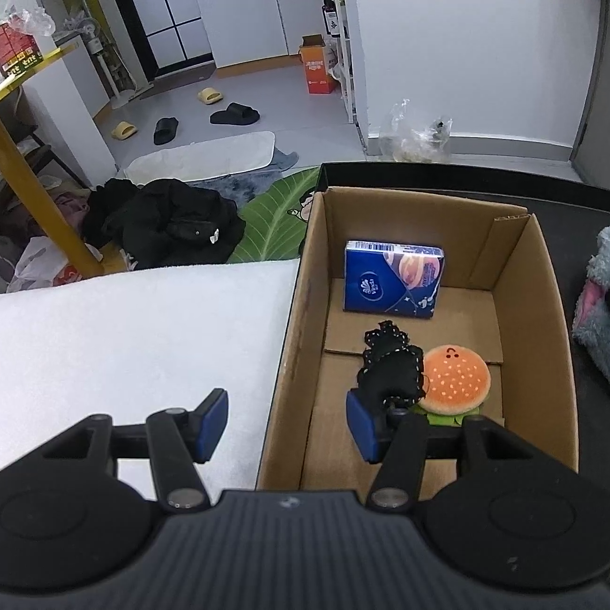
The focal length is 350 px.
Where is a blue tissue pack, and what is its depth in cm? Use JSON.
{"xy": [394, 279], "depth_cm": 23.7}
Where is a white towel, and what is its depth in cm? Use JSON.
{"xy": [82, 338], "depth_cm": 31.9}
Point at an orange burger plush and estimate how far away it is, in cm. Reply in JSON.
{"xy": [457, 380], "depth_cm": 19.7}
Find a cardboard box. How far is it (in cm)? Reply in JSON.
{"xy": [546, 301], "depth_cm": 16.5}
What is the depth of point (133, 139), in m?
1.602
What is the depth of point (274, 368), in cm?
27.0
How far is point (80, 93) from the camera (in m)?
1.682
